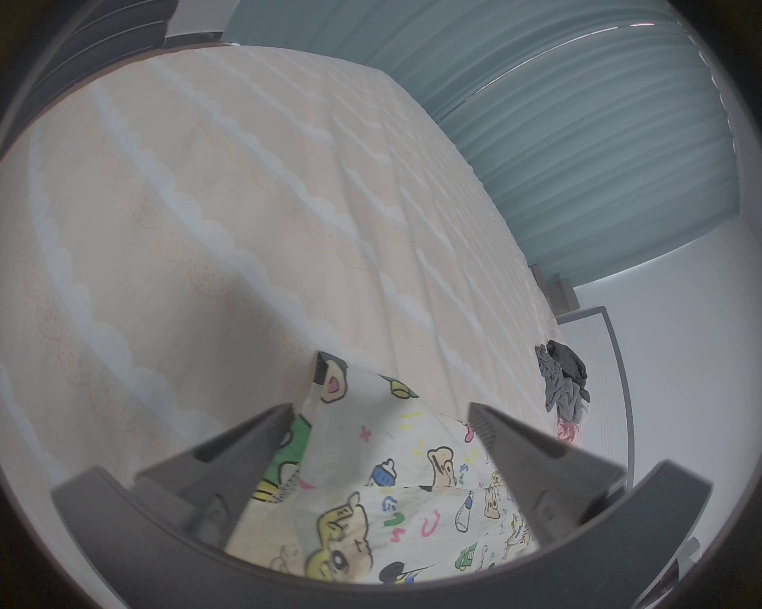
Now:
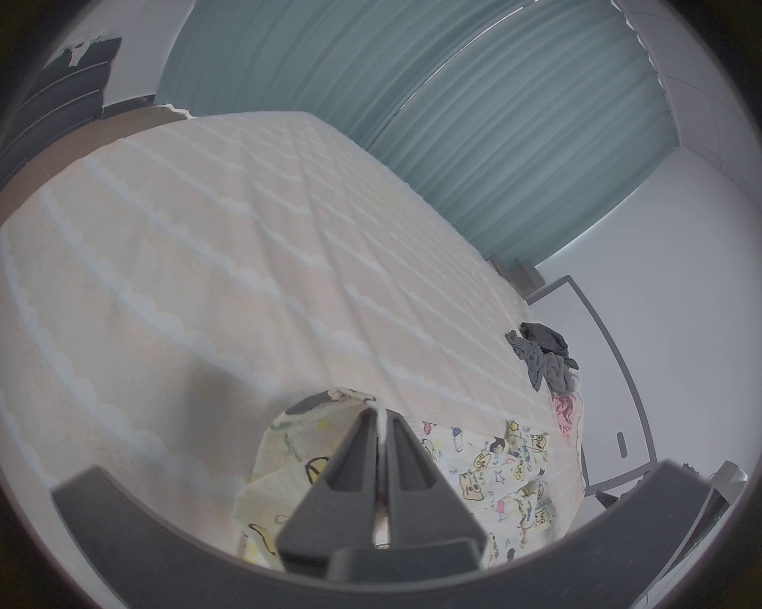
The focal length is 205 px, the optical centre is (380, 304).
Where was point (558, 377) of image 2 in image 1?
[569, 405]
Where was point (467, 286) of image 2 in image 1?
[513, 287]
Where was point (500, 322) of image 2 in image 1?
[533, 332]
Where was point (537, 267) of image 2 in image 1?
[575, 288]
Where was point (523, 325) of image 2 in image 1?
[550, 342]
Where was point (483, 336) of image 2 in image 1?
[519, 341]
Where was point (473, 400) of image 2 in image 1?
[503, 404]
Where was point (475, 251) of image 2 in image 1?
[522, 255]
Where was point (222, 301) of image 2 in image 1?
[287, 226]
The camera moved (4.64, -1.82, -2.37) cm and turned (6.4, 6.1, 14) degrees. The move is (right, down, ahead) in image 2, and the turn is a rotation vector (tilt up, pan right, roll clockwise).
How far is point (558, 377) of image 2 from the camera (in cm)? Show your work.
Match in image 1: (569, 405)
Lens distortion: too large to triangulate
Depth ~ 69.4 cm
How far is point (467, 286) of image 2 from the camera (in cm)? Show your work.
Match in image 1: (513, 287)
Lens distortion: too large to triangulate
Depth ~ 61.8 cm
